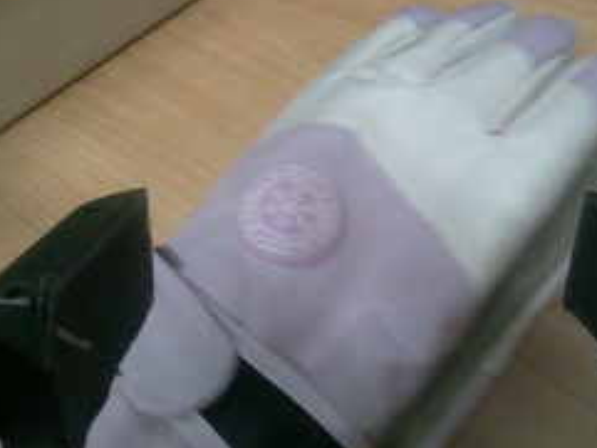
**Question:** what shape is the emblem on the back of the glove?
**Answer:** round, like a disc

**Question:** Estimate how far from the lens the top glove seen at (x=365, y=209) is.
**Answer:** About 0.159 metres.

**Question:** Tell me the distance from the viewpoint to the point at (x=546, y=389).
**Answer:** About 0.182 metres.

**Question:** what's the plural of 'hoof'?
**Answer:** hooves (or hoofs)

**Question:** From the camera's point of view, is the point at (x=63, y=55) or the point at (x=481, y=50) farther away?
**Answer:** The point at (x=63, y=55).

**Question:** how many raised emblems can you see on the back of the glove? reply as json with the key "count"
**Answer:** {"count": 1}

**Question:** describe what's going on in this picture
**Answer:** white and light purple gloves are lying on a pale wood-look surface, with the fingers pointing toward the upper right. the dark jaws of a gripper show at the left and right edges. the picture is a bit blurry.

